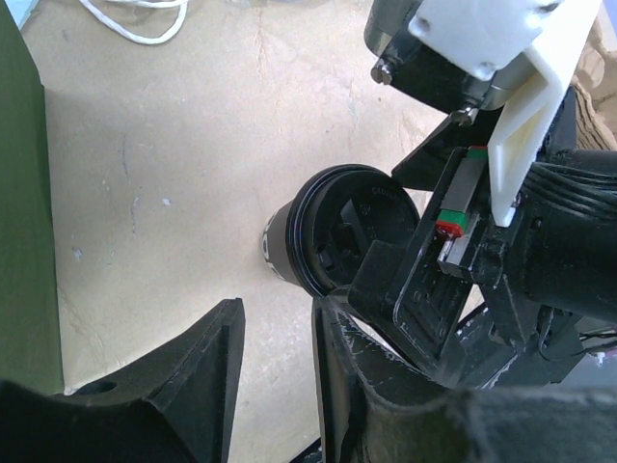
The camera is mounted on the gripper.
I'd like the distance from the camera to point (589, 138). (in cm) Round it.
Roughly 44 centimetres from the viewpoint.
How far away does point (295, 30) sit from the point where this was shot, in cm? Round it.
About 37 centimetres.
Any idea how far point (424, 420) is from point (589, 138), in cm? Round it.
I get 50 centimetres.
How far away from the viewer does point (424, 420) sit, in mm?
40 millimetres or so.
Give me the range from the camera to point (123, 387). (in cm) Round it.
Close to 7 centimetres.
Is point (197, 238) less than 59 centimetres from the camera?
Yes.
